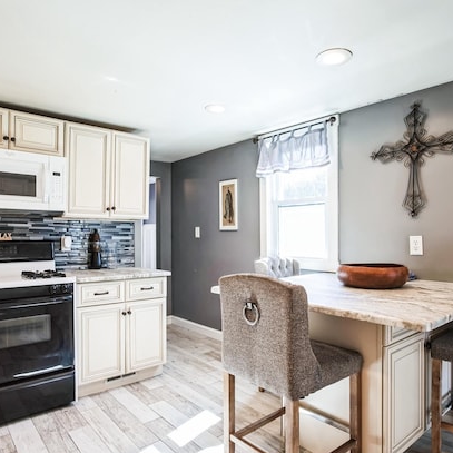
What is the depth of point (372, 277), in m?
1.938
